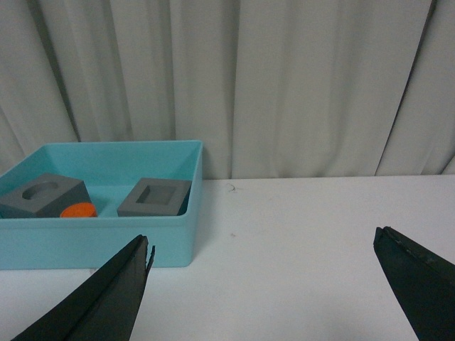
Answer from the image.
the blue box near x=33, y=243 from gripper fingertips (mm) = 397
